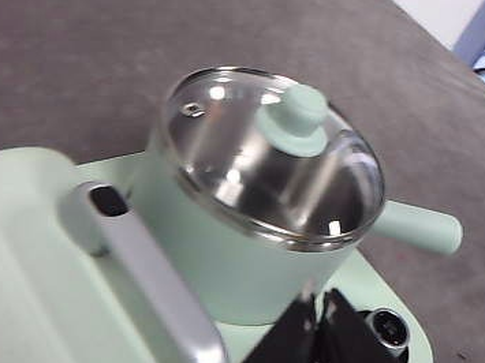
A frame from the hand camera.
(1) Length of the lid in inches?
Solution: roughly 6.0 inches
(2) From where this photo was taken, how far away is the steel pot in inches?
Solution: roughly 13.6 inches
